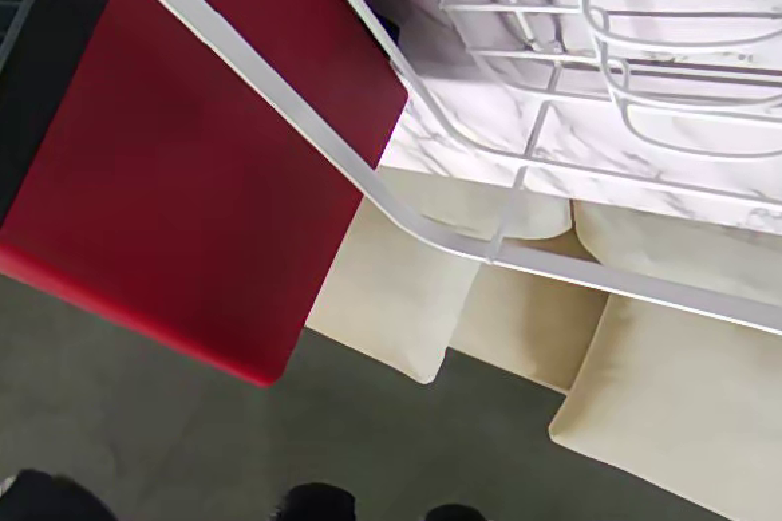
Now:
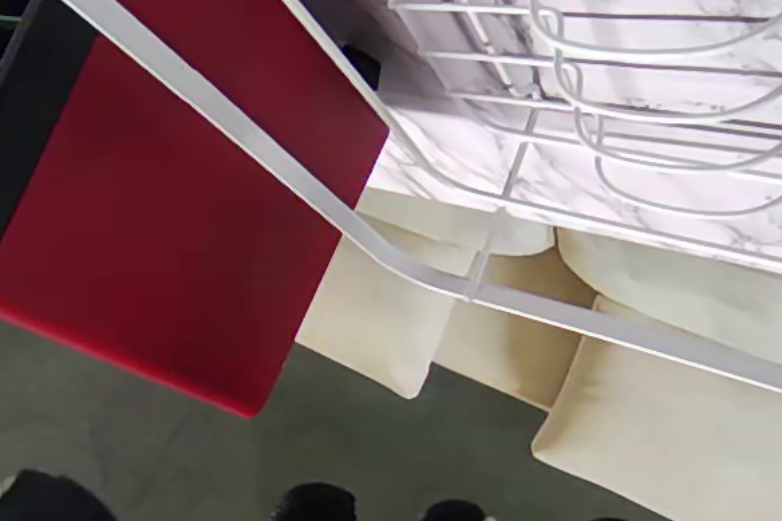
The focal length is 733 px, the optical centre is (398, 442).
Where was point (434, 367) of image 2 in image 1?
[450, 352]
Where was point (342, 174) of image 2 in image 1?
[362, 133]
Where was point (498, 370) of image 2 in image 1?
[515, 354]
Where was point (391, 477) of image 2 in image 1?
[404, 466]
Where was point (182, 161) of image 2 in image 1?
[202, 116]
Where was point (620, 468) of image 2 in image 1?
[638, 449]
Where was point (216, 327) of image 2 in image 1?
[234, 290]
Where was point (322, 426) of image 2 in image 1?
[335, 412]
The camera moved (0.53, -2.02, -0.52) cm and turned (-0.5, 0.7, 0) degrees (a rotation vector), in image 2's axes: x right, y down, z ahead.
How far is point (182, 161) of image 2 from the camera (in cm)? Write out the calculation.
In image 1: (202, 116)
Lens distortion: small
Corrected for the turn = (202, 116) rotated by (0.5, -0.7, 0) degrees = (192, 107)
Disparity in y = 107 - 161 = -54 px
Pixels from centre = 107 - 442 = -335 px
Depth = (focal length · move down - pixels from centre · move ahead) / disparity = (733 · (-2.02) - (-335) · (-0.52)) / (-54) = (-1480.66 - 174.2) / (-54) = -1654.86 / (-54) = 30.6 cm
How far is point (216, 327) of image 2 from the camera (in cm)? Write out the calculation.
In image 1: (234, 290)
Lens distortion: small
Corrected for the turn = (234, 290) rotated by (0.5, -0.7, 0) degrees = (224, 283)
Disparity in y = 283 - 327 = -44 px
Pixels from centre = 283 - 442 = -159 px
Depth = (focal length · move down - pixels from centre · move ahead) / disparity = (733 · (-2.02) - (-159) · (-0.52)) / (-44) = (-1480.66 - 82.68) / (-44) = -1563.34 / (-44) = 35.5 cm
